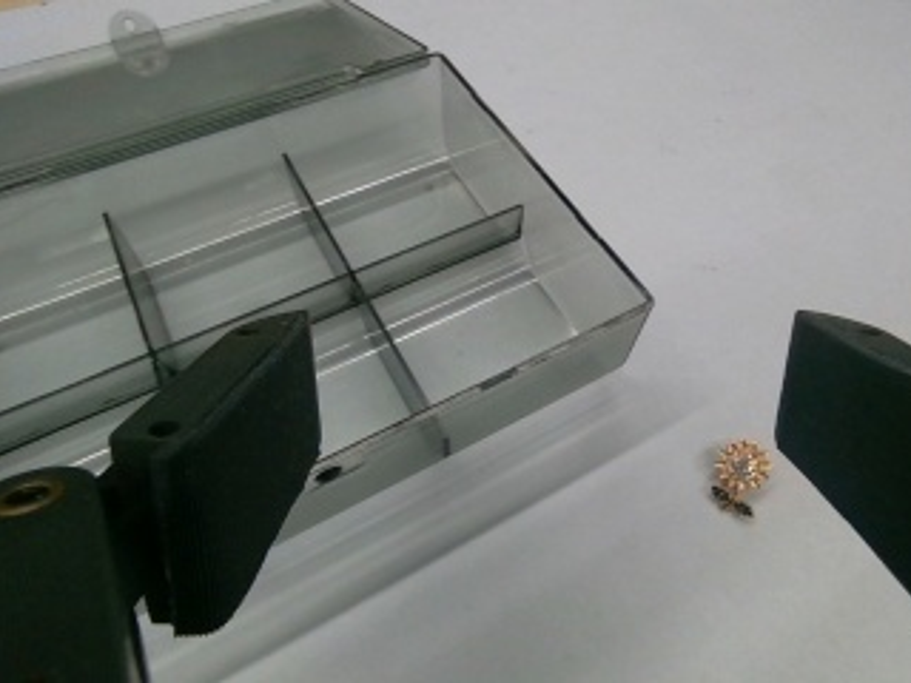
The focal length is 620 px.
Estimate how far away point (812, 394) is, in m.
0.095
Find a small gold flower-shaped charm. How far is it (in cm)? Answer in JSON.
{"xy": [741, 465], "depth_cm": 17.6}
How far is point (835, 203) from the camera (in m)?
0.246
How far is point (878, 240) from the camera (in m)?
0.236
